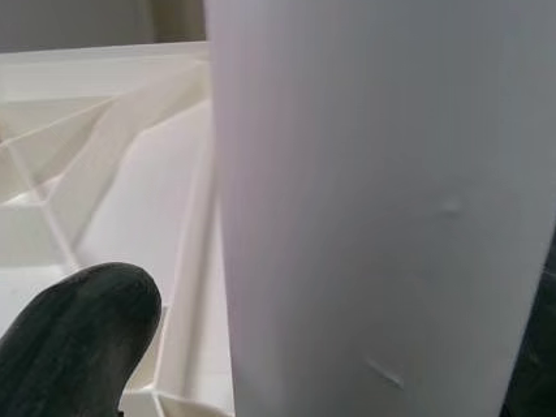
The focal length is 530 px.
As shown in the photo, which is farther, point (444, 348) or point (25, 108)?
point (25, 108)

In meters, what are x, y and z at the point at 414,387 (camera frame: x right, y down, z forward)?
(0.015, 0.020, 0.057)

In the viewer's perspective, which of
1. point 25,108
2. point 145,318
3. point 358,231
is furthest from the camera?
point 25,108

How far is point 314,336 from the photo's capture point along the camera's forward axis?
5.7 cm

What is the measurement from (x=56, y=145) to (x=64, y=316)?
0.969 feet

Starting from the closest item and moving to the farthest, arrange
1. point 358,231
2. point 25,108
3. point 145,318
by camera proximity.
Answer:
point 358,231 → point 145,318 → point 25,108

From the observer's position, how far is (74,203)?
26.5 cm

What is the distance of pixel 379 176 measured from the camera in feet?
0.17

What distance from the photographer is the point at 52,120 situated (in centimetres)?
39.4

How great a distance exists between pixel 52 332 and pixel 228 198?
0.03m

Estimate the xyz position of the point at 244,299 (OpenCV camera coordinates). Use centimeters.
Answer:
(-0.4, 1.1, 6.3)

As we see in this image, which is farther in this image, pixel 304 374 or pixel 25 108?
pixel 25 108

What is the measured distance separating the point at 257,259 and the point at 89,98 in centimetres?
38.9

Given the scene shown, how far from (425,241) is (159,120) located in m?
0.36

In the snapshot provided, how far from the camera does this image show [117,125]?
0.37 m

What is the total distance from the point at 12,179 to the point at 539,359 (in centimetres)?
29.5

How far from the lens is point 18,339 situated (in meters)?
0.07

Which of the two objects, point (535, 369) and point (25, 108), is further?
point (25, 108)

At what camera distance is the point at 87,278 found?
81 millimetres

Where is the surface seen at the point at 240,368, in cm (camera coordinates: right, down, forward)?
(-0.5, 2.1, 6.8)

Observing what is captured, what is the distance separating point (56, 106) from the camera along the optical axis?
1.319 feet

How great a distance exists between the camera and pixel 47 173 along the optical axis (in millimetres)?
308

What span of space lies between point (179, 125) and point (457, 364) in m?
0.34
